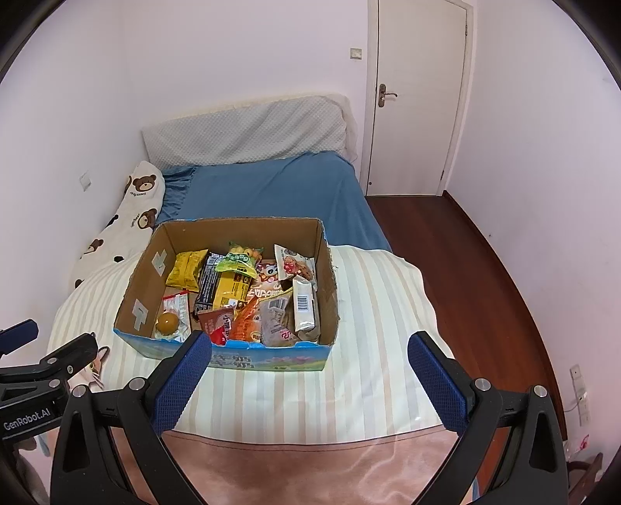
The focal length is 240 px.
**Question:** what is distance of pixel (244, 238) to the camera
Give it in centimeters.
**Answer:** 46.7

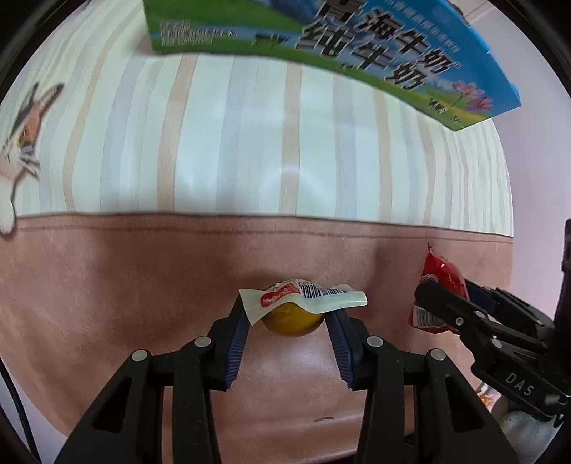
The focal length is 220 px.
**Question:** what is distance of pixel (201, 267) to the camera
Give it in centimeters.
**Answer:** 13.5

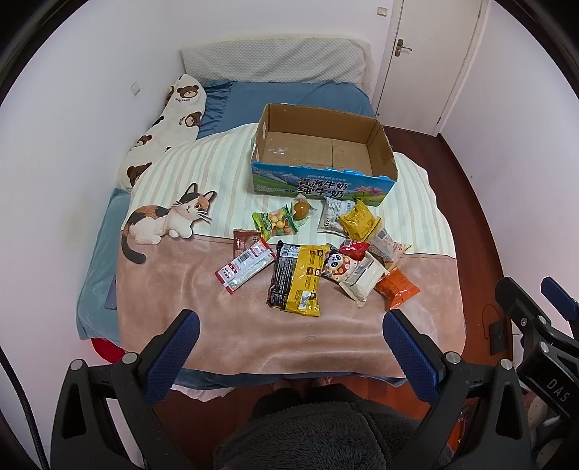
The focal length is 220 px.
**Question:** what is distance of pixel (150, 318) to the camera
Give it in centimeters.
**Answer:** 42.5

